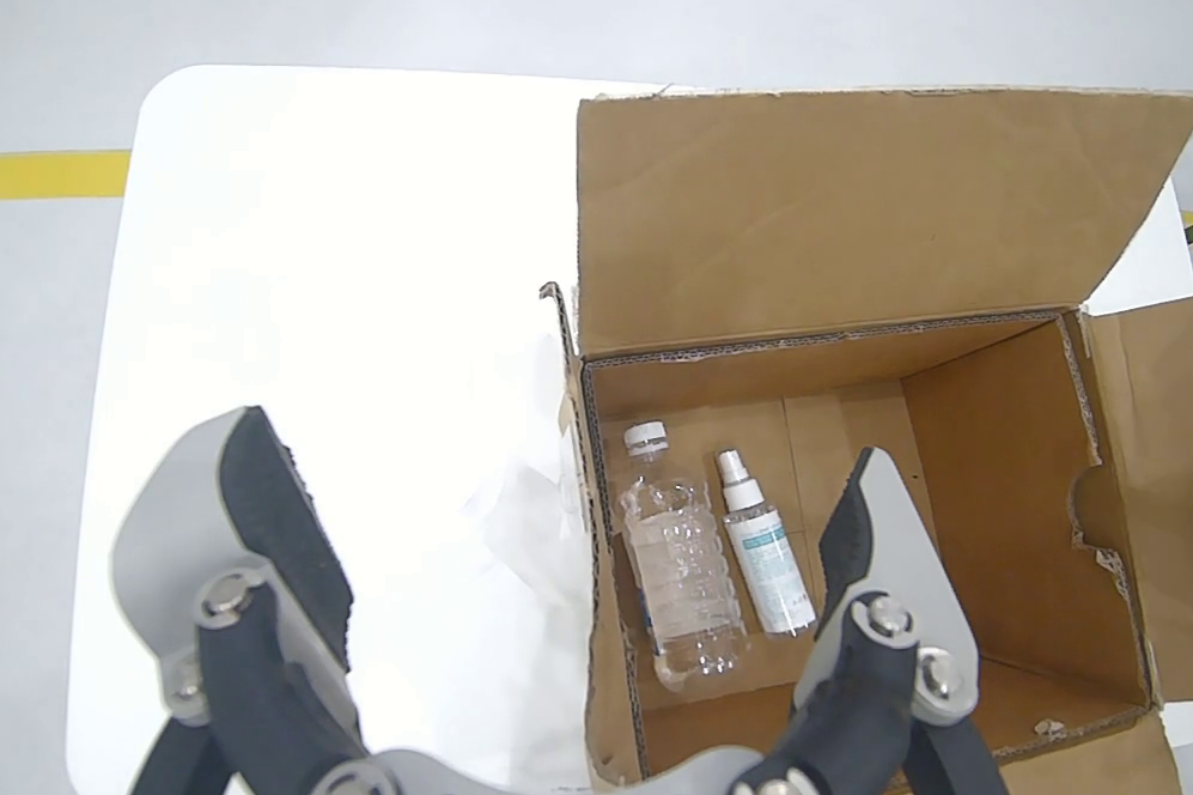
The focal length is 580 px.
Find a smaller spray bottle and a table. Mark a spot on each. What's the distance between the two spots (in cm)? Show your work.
Smaller spray bottle: at (761, 554), depth: about 41.2 cm
Table: at (305, 264), depth: about 45.2 cm
Offset in the image plane: about 41.4 cm
Depth offset = 45.2 - 41.2 = 4.0 cm
Straight-line distance = sqrt(offset in the image plane^2 + depth offset^2) = sqrt(41.4^2 + 4.0^2) = 41.6 cm
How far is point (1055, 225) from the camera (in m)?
0.280
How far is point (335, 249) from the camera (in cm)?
45.6
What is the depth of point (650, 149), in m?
0.218
